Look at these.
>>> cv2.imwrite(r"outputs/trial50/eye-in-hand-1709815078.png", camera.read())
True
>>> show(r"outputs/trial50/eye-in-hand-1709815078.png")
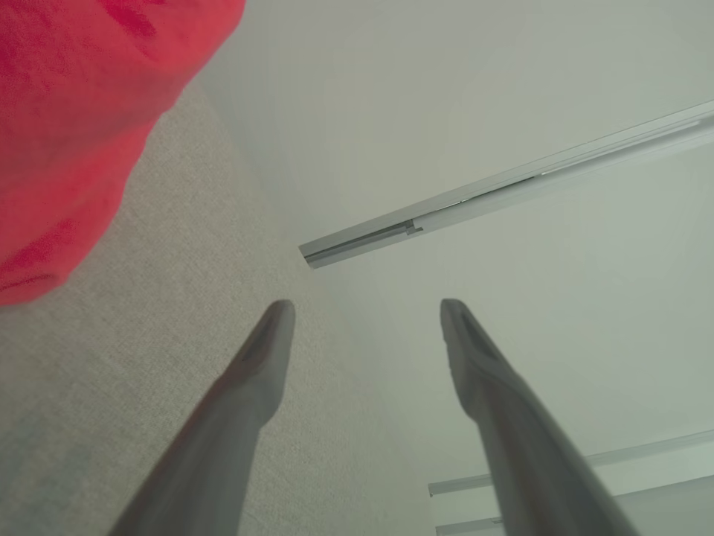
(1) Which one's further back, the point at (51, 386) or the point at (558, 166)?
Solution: the point at (558, 166)
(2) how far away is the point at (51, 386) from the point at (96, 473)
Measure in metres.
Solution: 0.038m
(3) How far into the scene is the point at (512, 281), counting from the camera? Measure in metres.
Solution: 0.794m
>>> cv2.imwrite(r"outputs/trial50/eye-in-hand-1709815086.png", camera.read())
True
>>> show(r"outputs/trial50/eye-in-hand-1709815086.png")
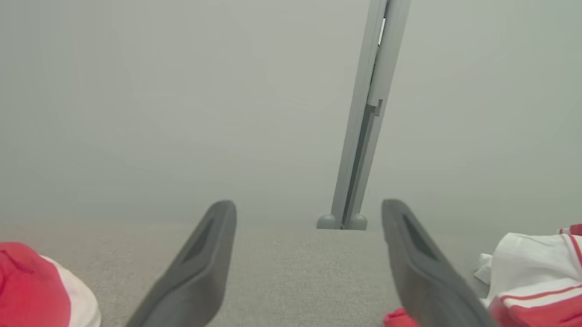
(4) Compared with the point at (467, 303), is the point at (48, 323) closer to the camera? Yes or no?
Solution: no
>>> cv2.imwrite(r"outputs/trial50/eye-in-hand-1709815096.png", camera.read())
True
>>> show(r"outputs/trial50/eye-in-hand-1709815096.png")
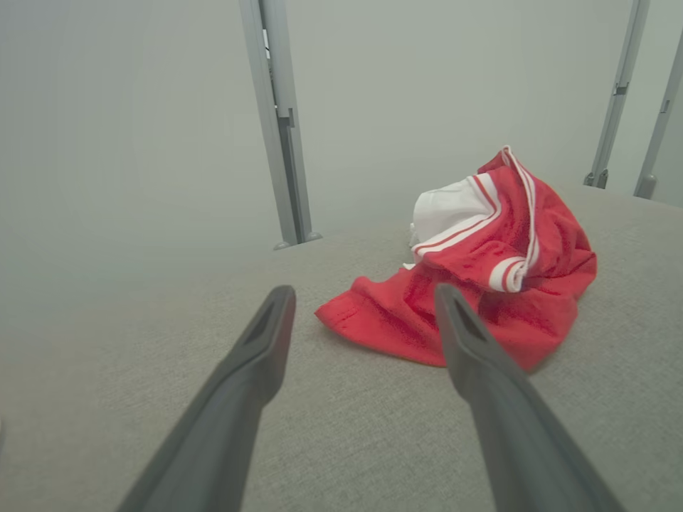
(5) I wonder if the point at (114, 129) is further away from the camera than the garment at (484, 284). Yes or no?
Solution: yes
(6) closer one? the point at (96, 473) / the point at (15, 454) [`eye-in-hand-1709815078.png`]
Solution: the point at (15, 454)
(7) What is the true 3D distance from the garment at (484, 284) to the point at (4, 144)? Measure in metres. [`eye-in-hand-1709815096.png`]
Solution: 0.683m
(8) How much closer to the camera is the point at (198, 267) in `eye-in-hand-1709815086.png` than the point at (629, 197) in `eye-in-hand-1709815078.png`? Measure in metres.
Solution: 0.607m
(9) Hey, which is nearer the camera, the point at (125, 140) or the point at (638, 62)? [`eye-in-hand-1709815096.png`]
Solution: the point at (125, 140)
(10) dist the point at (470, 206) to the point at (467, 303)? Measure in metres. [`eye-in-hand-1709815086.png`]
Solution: 0.848m
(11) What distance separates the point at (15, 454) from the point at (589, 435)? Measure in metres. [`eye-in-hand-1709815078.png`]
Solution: 1.235m
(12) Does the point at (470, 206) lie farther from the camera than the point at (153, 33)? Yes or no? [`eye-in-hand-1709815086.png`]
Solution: yes
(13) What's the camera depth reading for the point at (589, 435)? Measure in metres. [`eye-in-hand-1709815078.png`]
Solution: 0.982m
